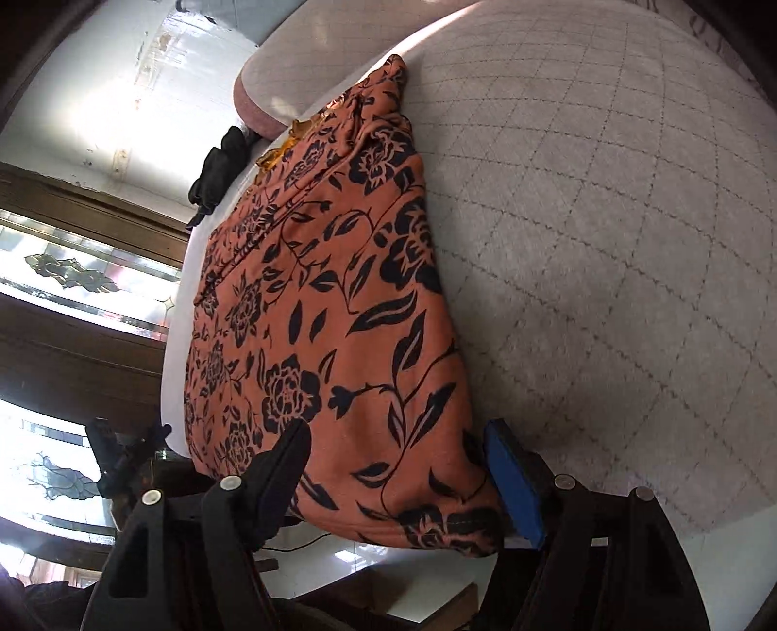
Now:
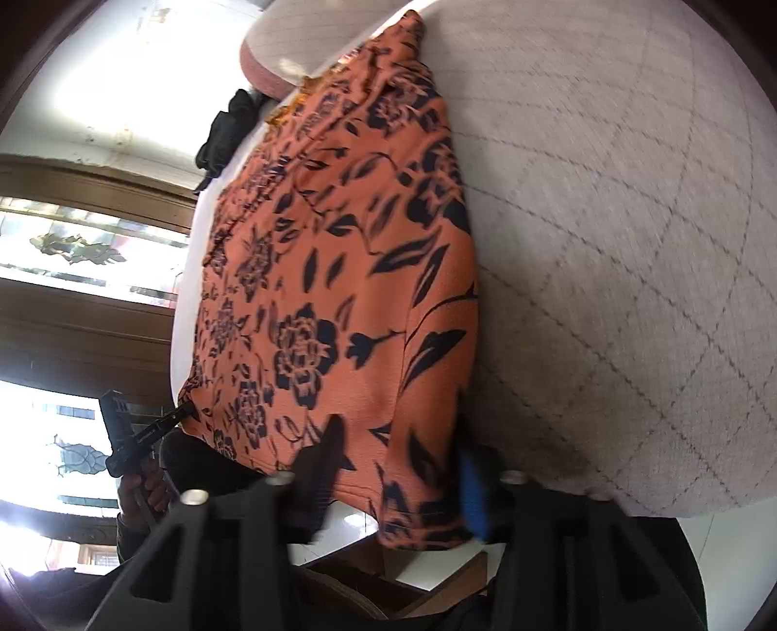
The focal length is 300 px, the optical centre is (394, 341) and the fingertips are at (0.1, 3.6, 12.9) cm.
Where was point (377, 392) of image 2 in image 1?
[356, 441]
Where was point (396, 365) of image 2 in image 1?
[373, 418]
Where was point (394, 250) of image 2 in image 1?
[370, 310]
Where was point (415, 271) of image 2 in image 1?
[390, 331]
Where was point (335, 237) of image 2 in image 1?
[318, 292]
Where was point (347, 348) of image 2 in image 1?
[329, 399]
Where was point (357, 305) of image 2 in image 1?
[337, 360]
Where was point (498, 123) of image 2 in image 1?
[469, 182]
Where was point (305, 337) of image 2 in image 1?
[291, 386]
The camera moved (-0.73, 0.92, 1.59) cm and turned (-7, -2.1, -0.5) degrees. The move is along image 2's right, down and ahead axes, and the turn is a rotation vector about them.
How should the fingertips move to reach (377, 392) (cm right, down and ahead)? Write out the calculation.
Same point in image 1: (356, 441)
Lens distortion: too large to triangulate
Estimated depth ≈ 15.2 cm
Right of the camera = (x - centre x) · depth / focal length = (377 - 394) · 15.2 / 300 = -0.9 cm
Down from the camera = (y - centre y) · depth / focal length = (392 - 341) · 15.2 / 300 = 2.6 cm
Offset = (right, down, depth) - fingertips = (-0.9, 2.6, 15.2) - (0.1, 3.6, 12.9) = (-1.0, -1.0, 2.3) cm
If I closed now, would that point be between the fingertips? no
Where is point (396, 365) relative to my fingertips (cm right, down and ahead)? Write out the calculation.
Same point in image 1: (373, 418)
Lens distortion: small
Corrected for the turn = (373, 418) rotated by (7, 2.1, 0.5) degrees = (384, 380)
Disparity in y = 380 - 365 = 15 px
Pixels from centre = 380 - 341 = 39 px
Depth = (focal length · move down - pixels from centre · move ahead) / disparity = (300 · 0.92 - 39 · 1.59) / 15 = (276 - 62.01) / 15 = 213.99 / 15 = 14.3 cm
Right of the camera = (x - centre x) · depth / focal length = (396 - 394) · 14.3 / 300 = 0.1 cm
Down from the camera = (y - centre y) · depth / focal length = (365 - 341) · 14.3 / 300 = 1.1 cm
Offset = (right, down, depth) - fingertips = (0.1, 1.1, 14.3) - (0.1, 3.6, 12.9) = (0.0, -2.5, 1.4) cm
If I closed now, would that point be between the fingertips? no
